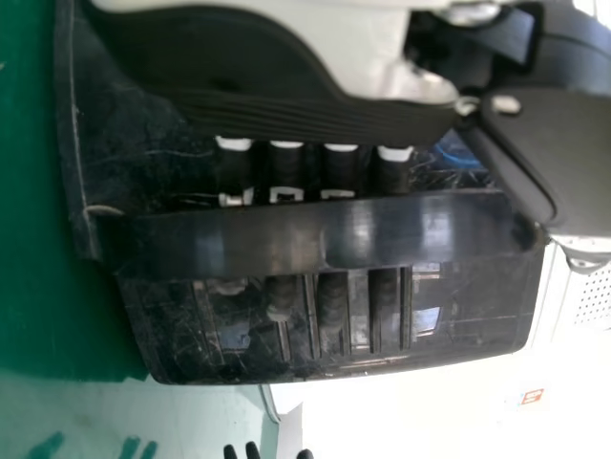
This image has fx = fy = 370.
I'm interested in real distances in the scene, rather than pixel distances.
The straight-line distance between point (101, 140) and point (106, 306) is 3.8 inches.
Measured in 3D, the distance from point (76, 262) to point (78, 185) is 1.6 inches.
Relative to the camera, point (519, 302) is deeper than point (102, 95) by 2.0 inches.
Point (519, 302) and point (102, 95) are 9.5 inches apart.
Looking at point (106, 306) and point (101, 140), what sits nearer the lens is point (101, 140).
